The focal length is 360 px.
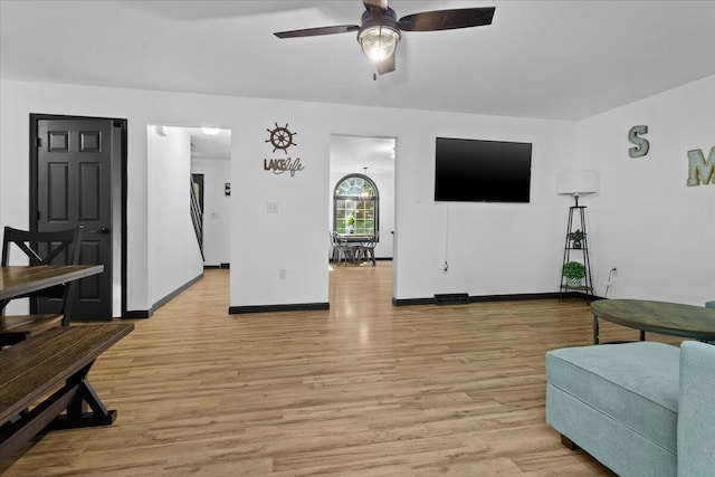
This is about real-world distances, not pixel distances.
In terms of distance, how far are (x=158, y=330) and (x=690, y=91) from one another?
6115mm

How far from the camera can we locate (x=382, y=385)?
235 cm

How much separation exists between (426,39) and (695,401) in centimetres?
281

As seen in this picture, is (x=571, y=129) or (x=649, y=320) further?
(x=571, y=129)

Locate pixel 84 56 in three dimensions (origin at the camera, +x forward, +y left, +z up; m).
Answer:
(3.19, 2.44, 1.63)

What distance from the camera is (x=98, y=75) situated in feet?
11.8

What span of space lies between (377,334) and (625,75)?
3.62 meters

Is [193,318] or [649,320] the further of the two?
[193,318]

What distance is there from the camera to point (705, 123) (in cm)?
371

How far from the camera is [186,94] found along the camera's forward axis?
162 inches

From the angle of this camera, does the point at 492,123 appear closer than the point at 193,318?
No

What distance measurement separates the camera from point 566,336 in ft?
11.2

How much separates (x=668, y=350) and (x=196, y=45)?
12.5 feet

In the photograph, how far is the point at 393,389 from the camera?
231 centimetres

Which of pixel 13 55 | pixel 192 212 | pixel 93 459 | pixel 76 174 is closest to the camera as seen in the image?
pixel 93 459

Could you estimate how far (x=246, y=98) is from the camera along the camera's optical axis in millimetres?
4250

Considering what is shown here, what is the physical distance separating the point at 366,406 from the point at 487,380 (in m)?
0.91

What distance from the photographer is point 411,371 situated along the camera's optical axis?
102 inches

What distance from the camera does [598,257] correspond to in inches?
195

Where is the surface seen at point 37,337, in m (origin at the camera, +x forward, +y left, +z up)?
(1.70, 1.52, -0.47)

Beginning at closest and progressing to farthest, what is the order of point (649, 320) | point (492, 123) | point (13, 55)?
1. point (649, 320)
2. point (13, 55)
3. point (492, 123)

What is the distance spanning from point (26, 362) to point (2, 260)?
1433 mm

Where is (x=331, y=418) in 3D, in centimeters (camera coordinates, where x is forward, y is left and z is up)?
(196, 14, -98)
